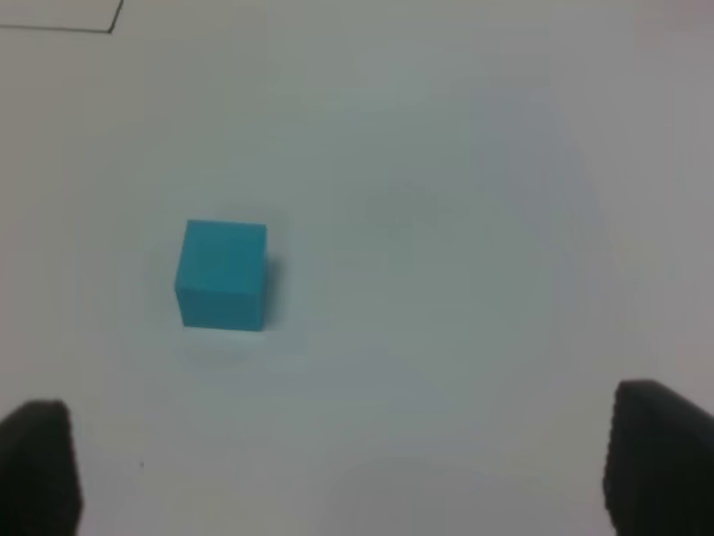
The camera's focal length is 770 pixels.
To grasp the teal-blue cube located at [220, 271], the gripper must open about 0.042m.
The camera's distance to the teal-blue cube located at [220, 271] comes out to 0.375m.
